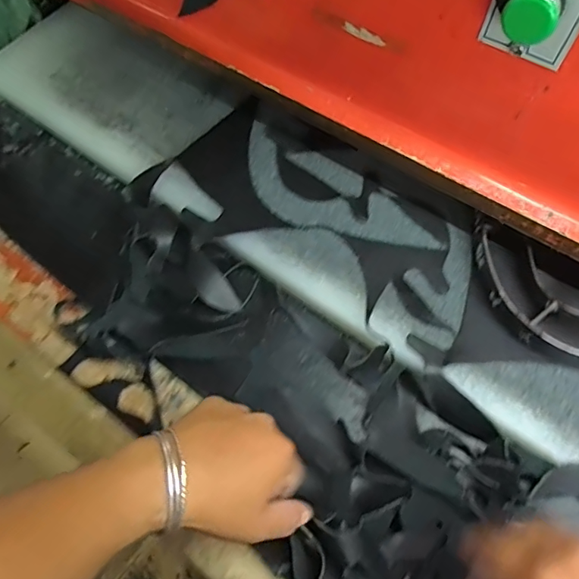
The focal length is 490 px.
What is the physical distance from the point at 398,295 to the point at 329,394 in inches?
4.56

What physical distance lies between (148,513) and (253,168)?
366 mm

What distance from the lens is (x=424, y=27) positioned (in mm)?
372

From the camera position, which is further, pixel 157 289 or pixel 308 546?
pixel 157 289

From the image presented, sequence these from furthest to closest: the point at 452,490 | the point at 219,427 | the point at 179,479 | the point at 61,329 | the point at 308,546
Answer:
1. the point at 61,329
2. the point at 452,490
3. the point at 308,546
4. the point at 219,427
5. the point at 179,479

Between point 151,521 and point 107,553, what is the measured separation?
31 mm

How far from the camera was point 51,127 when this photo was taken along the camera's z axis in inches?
23.81

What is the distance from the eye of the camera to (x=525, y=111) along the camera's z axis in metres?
0.38

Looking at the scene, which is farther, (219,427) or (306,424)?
(306,424)

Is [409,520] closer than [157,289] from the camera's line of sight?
Yes

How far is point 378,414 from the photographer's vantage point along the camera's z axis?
46.3 centimetres

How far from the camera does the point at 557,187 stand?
418 millimetres

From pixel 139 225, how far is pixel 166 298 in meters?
0.09

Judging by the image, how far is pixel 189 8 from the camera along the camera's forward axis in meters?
0.49

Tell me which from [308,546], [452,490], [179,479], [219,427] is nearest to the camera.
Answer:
[179,479]

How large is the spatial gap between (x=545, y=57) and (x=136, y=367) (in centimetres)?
42.3

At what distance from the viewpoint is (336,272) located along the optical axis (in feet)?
1.61

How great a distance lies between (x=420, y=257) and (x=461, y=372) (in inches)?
4.72

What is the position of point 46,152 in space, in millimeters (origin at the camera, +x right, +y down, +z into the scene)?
(-305, -173, 595)

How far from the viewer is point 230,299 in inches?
20.17

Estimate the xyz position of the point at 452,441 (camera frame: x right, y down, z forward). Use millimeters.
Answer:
(144, 132, 444)

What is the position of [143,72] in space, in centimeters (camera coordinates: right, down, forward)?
(-19.0, -28.4, 61.1)

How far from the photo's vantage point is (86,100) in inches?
23.02
